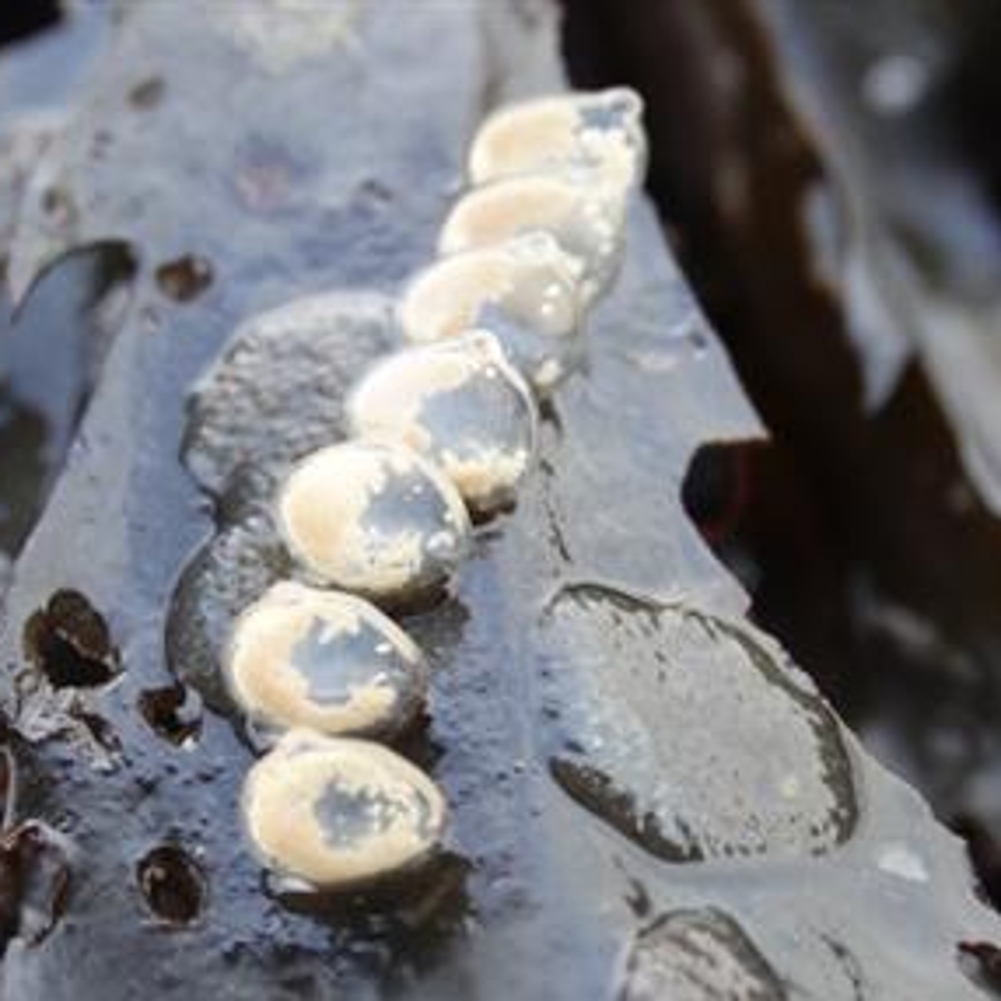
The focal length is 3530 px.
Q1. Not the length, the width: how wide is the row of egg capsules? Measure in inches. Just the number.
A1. 0.2

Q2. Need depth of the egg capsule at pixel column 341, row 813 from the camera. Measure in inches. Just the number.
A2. 3.4

